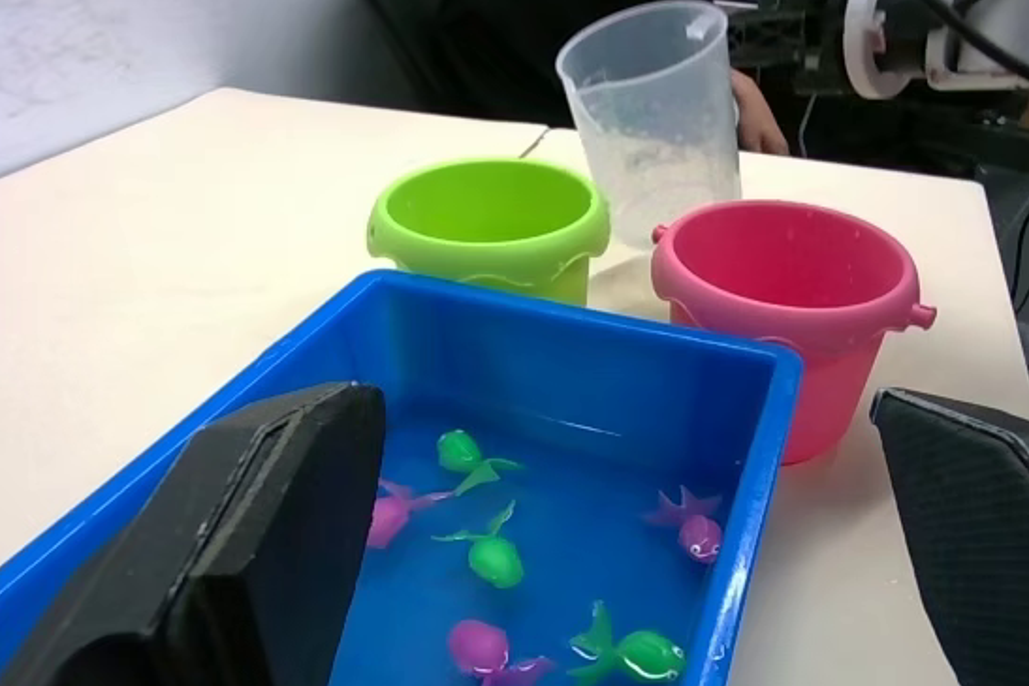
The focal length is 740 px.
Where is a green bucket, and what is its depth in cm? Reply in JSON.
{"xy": [514, 226], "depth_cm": 41.5}
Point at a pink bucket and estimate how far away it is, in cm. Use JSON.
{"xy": [807, 279], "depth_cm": 36.6}
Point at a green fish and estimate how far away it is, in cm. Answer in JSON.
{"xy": [644, 654], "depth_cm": 24.6}
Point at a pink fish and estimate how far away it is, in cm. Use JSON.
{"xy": [698, 529], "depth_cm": 29.1}
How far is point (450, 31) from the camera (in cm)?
92.0
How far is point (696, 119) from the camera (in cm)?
38.8
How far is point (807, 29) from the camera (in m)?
0.354
